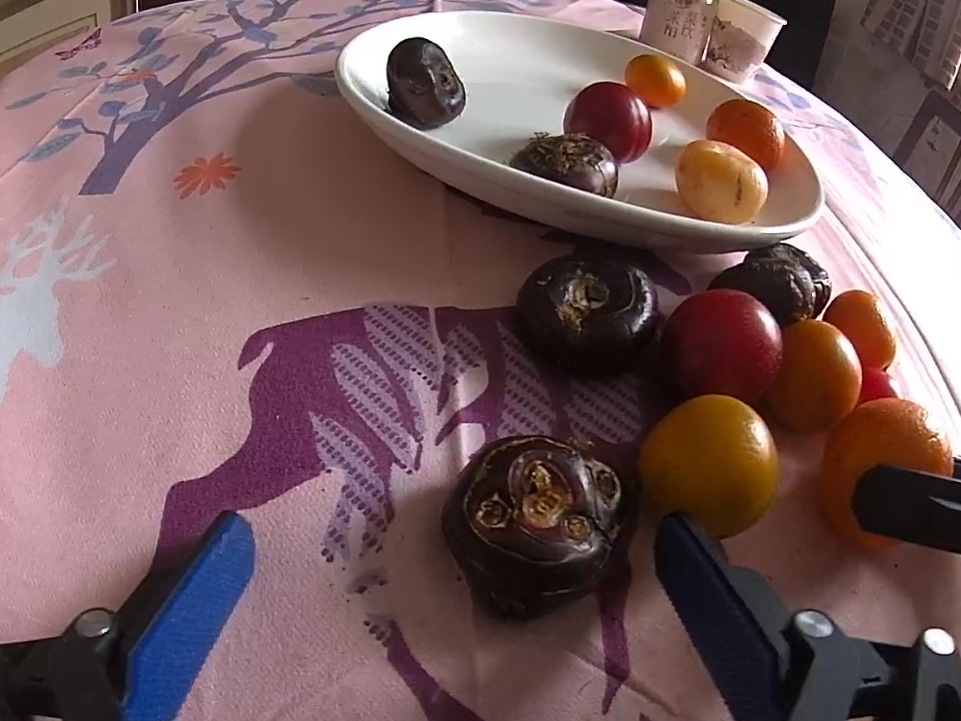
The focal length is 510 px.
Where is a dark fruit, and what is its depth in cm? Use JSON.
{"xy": [535, 519], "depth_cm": 10.5}
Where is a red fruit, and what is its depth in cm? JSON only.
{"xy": [720, 343], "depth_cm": 12.8}
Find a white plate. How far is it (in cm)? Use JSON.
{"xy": [522, 68], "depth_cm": 28.4}
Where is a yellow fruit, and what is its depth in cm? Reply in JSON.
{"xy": [706, 459], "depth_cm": 10.7}
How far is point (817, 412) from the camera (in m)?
0.130
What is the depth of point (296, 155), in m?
0.212
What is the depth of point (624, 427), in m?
0.145
